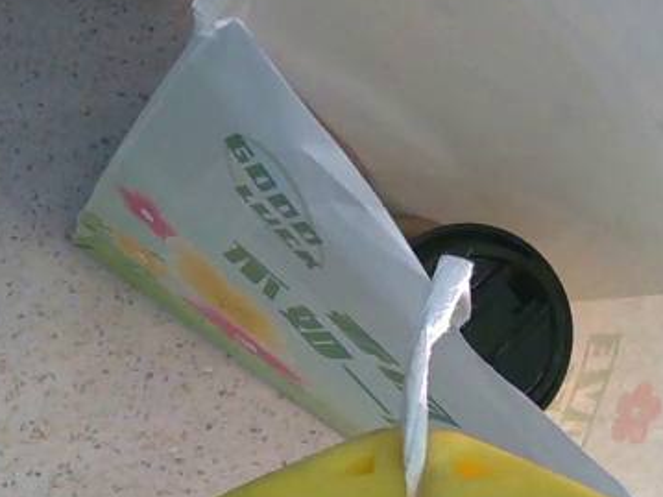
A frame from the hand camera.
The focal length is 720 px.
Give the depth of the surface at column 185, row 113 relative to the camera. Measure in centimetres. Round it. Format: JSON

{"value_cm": 16}

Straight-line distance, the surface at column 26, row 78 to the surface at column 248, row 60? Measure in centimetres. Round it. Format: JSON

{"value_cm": 27}

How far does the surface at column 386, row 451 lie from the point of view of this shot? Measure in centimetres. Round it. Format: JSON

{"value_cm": 8}

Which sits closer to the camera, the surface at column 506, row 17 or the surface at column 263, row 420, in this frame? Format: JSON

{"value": "surface at column 506, row 17"}

